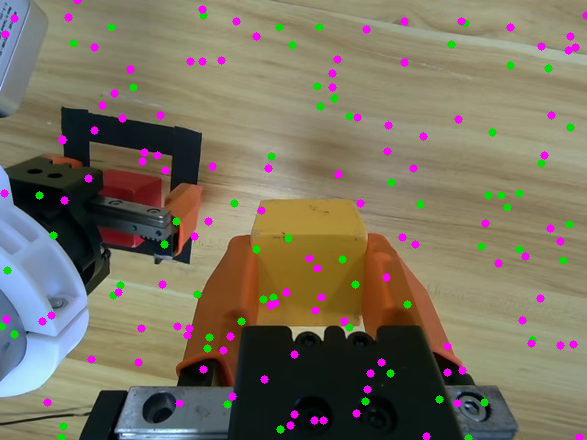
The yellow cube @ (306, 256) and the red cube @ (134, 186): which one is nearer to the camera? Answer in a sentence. The yellow cube is nearer the lens.
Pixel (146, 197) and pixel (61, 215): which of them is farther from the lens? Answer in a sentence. That would be pixel (146, 197).
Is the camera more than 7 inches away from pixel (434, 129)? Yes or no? Yes
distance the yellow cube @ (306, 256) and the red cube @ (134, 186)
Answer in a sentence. It's about 5.6 inches.
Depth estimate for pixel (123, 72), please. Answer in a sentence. Pixel (123, 72) sits about 9.5 inches away.
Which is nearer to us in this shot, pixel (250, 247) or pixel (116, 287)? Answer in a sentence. Pixel (250, 247) is nearer the lens.
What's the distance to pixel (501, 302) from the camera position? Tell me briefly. 10.8 inches from the camera.
